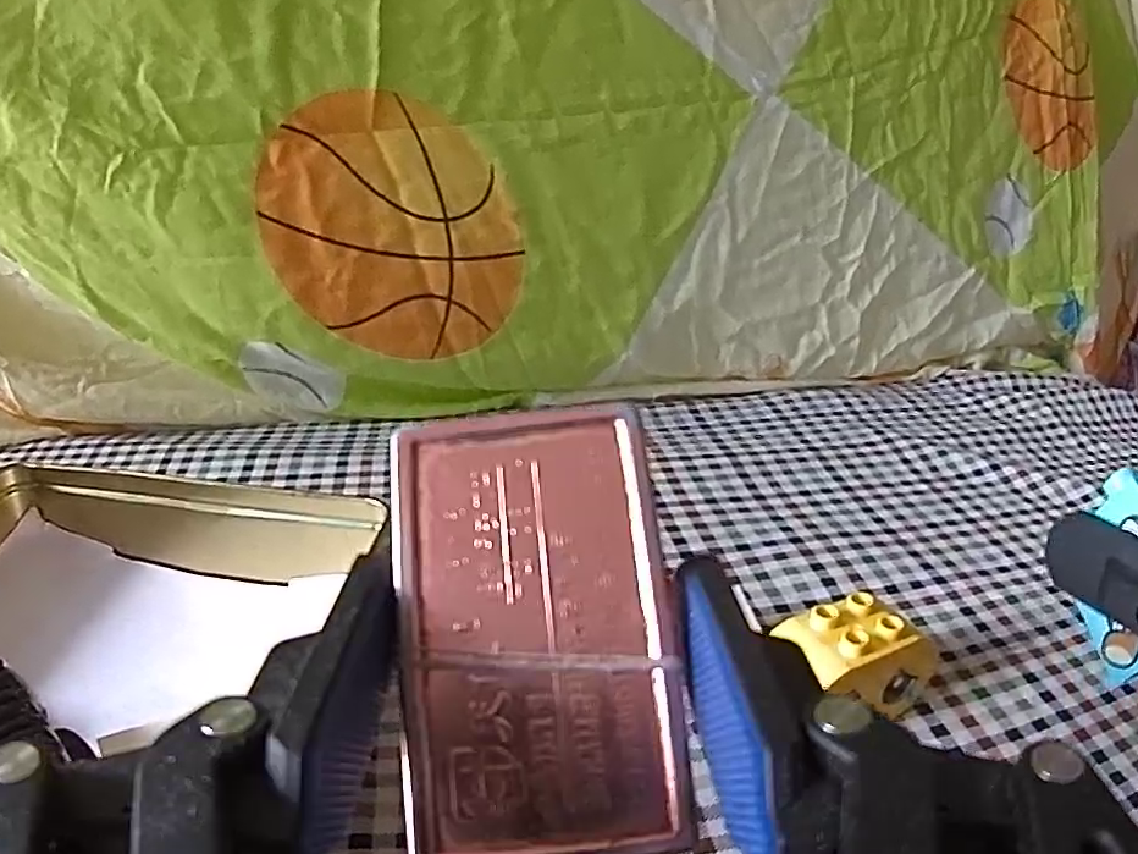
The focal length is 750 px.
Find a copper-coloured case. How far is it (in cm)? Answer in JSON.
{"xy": [539, 627], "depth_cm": 10.5}
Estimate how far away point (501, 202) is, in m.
0.42
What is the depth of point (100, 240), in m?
0.37
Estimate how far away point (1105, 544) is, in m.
0.12
